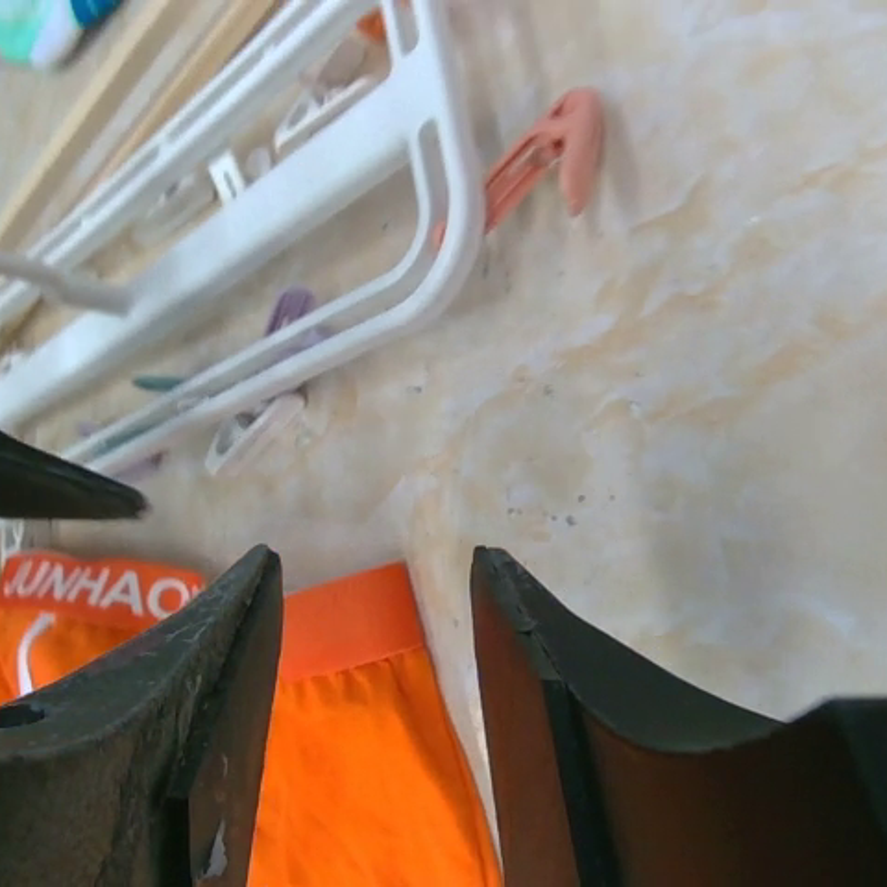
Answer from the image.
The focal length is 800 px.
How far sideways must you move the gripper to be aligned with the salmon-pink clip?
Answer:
2.1 in right
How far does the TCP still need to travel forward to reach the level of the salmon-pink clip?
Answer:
~6.0 in
